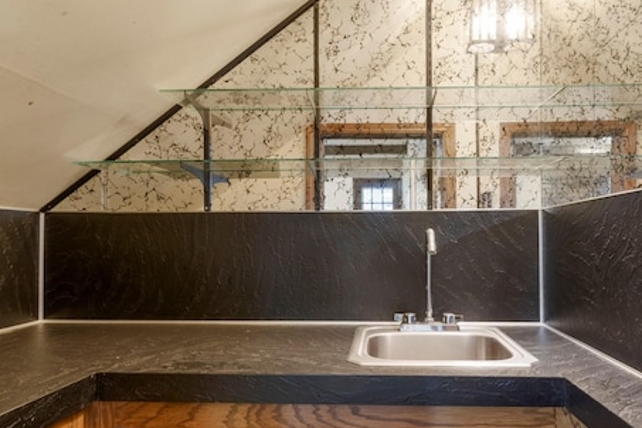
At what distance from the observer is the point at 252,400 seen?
1035mm

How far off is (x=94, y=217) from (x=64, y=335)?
0.49 meters

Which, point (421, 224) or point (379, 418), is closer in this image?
point (379, 418)

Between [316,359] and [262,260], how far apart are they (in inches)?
26.6

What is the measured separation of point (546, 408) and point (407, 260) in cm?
80

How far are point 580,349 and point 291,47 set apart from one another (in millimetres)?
1576

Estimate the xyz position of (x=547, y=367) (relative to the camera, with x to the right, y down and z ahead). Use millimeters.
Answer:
(573, 388, 1017)

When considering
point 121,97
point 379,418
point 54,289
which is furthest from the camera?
point 54,289

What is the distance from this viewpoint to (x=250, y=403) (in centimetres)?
104

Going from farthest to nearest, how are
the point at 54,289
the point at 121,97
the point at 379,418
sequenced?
1. the point at 54,289
2. the point at 121,97
3. the point at 379,418

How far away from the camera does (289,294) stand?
174 cm

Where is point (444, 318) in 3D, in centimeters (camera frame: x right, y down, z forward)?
(46, 39, 156)

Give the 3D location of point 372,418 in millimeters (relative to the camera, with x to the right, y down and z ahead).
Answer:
(124, 490, 1003)

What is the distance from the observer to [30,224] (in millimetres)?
1874

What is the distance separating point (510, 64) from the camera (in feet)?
5.98

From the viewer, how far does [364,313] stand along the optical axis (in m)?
1.69

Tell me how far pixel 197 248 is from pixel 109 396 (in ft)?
2.54

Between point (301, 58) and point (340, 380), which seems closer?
point (340, 380)

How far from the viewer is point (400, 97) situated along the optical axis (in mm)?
1665

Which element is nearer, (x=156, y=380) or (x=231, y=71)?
(x=156, y=380)

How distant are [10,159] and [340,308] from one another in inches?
47.7

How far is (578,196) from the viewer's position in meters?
1.45

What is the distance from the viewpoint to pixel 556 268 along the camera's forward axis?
4.79ft
